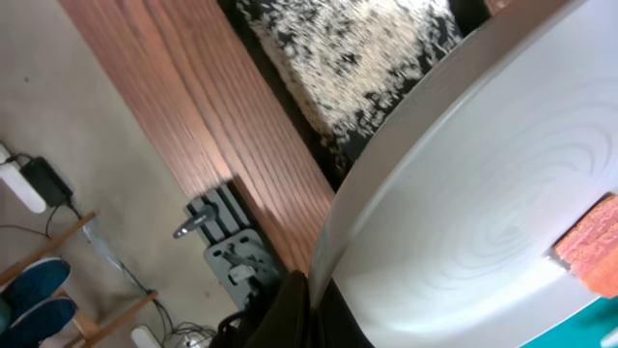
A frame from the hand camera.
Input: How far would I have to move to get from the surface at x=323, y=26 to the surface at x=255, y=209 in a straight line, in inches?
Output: Around 7.9 in
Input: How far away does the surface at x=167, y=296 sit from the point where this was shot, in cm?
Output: Around 133.3 cm
